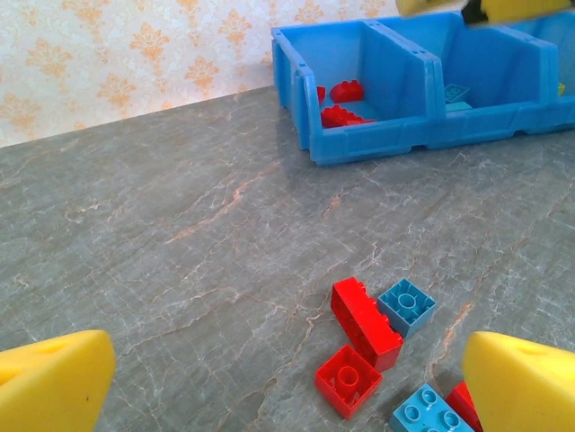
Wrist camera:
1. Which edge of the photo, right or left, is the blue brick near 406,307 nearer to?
Right
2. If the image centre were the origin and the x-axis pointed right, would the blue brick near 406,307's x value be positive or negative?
Positive
